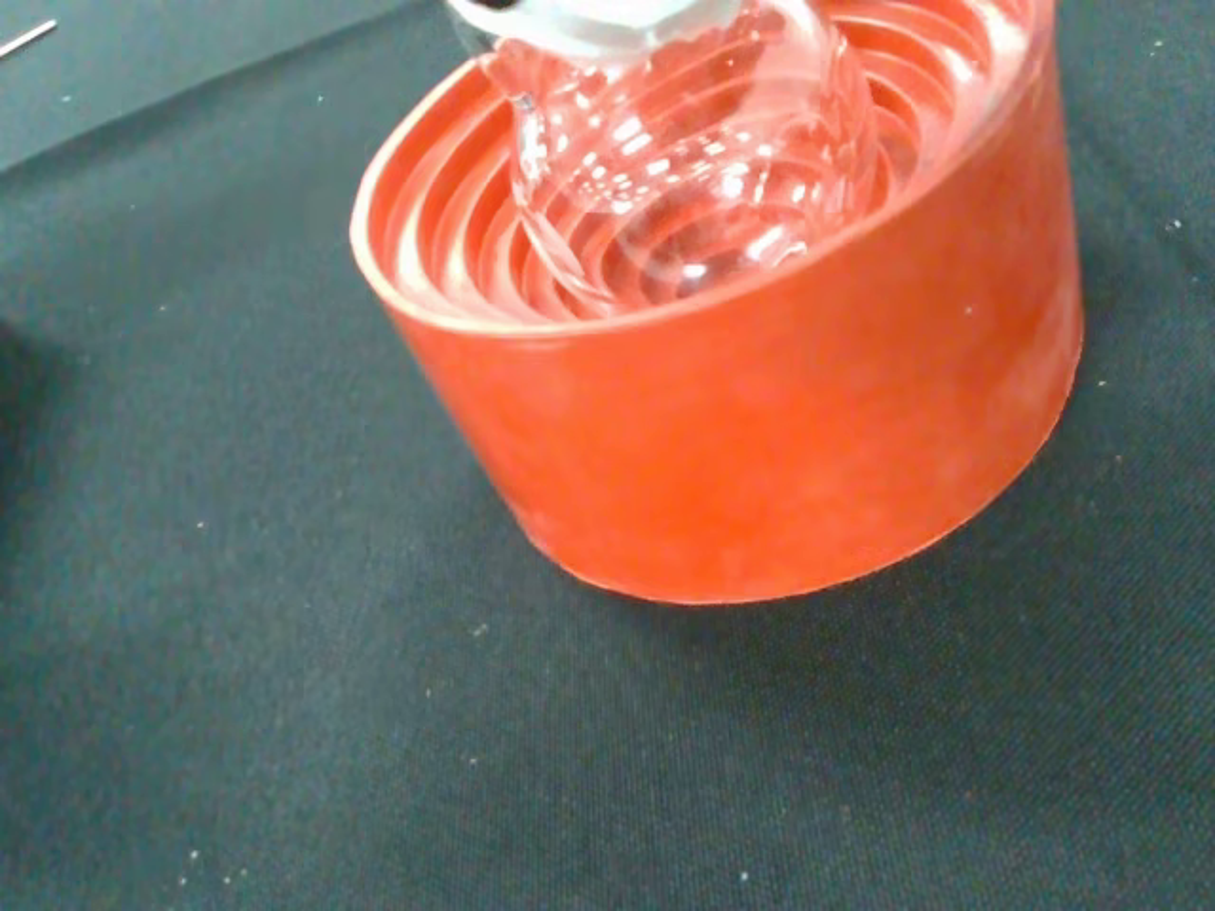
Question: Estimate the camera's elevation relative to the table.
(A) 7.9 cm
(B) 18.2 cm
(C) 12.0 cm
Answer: C

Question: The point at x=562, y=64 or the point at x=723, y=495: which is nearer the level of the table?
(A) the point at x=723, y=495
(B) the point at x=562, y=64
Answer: A

